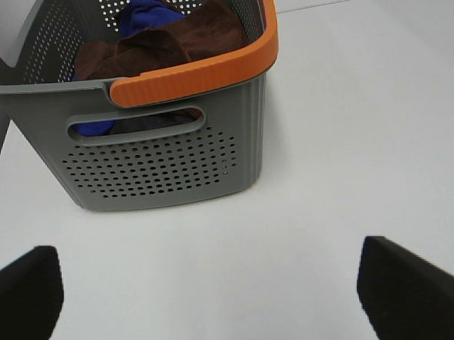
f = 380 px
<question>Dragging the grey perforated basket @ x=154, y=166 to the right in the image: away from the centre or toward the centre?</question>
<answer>toward the centre</answer>
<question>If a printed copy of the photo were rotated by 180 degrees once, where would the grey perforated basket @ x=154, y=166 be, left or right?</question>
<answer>right</answer>
